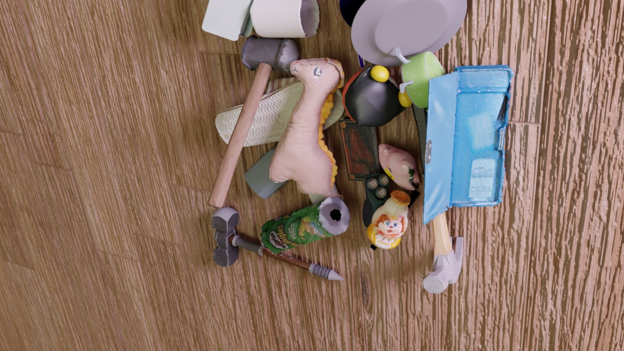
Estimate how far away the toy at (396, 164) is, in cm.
91.5
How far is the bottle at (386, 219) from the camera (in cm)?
92.4
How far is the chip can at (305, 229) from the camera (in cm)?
103.3
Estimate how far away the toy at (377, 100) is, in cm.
86.8
